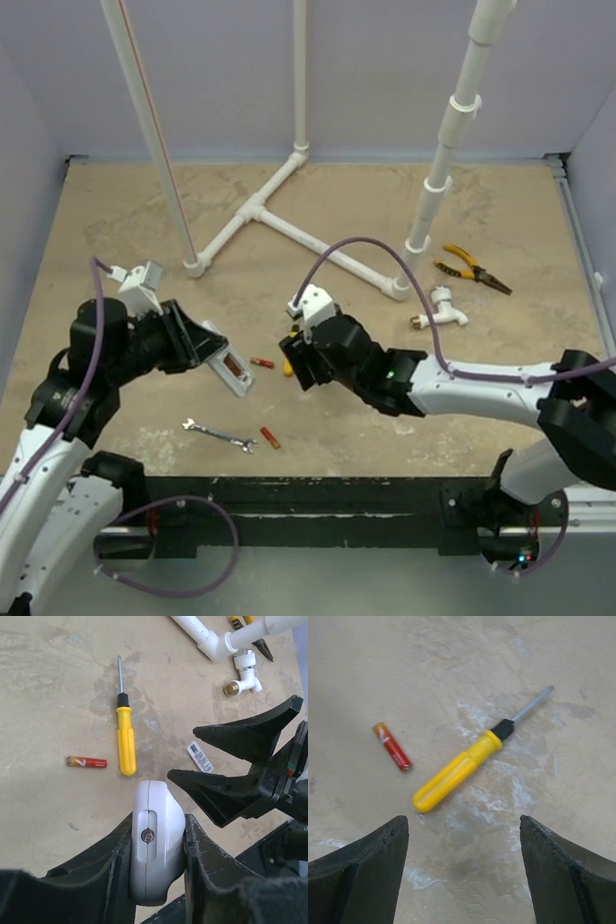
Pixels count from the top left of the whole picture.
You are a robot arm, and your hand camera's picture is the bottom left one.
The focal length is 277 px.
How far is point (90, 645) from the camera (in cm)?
32.4
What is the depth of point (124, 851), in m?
0.09
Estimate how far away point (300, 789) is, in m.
0.24
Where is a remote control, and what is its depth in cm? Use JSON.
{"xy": [156, 850], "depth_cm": 10.3}
